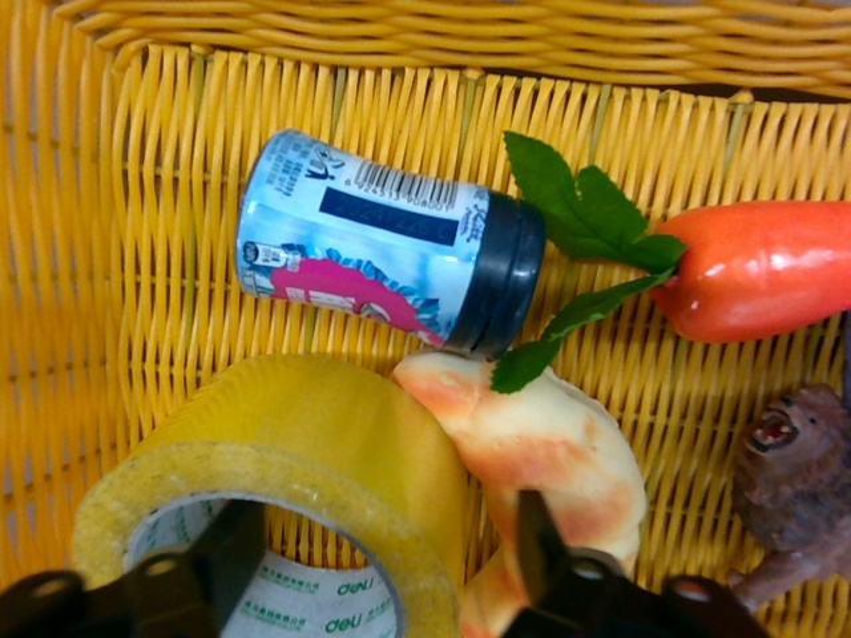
Left or right of the gripper: the small can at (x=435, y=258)? -> Right
Looking down the gripper's axis, how far ahead of the tips is the yellow basket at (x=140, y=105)? Don't use digits. -> Two centimetres
What's the planar correction from the current tool axis to the yellow basket? Don't use digits. -> Left eight centimetres / up thirteen centimetres
Does the tape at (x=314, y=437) lie left or right of the jaws? -> Left
